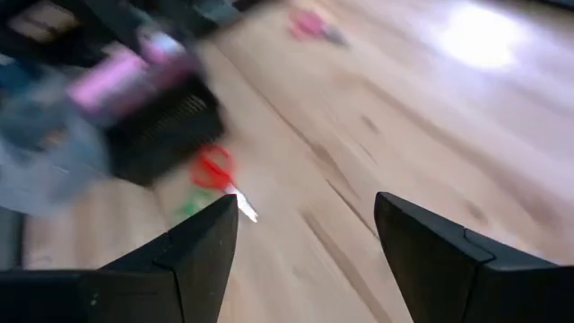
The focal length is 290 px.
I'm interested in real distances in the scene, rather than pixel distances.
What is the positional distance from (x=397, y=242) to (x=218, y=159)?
31.3 cm

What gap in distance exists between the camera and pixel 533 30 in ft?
1.160

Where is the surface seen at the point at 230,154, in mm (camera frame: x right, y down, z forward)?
(-71, -5, 375)

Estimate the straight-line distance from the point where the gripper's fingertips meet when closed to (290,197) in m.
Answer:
0.210

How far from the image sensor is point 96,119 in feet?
1.359

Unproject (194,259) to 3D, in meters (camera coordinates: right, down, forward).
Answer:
(-0.021, 0.023, 0.066)

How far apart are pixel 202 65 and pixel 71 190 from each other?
0.252 meters

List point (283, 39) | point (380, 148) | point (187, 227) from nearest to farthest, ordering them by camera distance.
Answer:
1. point (187, 227)
2. point (380, 148)
3. point (283, 39)

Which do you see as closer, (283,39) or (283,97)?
(283,97)

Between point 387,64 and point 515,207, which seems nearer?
point 515,207

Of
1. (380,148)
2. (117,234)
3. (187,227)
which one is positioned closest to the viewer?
(187,227)

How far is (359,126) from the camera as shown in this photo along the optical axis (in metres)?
0.347

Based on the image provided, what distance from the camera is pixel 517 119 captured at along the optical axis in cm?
29.4

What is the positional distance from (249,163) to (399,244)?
28.5 cm

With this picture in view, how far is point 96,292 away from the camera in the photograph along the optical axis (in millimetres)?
37

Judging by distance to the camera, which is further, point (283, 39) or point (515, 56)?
point (283, 39)

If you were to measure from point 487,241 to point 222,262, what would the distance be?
0.069m

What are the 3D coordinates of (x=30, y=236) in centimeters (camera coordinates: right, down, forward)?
(-34.9, 10.7, 39.6)

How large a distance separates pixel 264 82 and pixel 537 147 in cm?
33.6

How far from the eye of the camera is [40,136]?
1.618ft

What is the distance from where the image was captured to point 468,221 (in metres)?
0.254

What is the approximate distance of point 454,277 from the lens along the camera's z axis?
6.5cm

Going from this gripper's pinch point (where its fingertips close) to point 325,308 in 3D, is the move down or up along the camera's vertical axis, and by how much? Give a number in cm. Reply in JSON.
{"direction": "down", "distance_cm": 10.9}

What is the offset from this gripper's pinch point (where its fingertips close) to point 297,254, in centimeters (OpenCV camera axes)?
(0.1, 7.3, 17.2)

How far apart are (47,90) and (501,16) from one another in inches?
27.22

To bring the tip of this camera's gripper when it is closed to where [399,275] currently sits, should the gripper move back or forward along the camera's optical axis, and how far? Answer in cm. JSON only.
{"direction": "back", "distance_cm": 2.0}

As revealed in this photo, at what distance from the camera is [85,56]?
0.741 feet
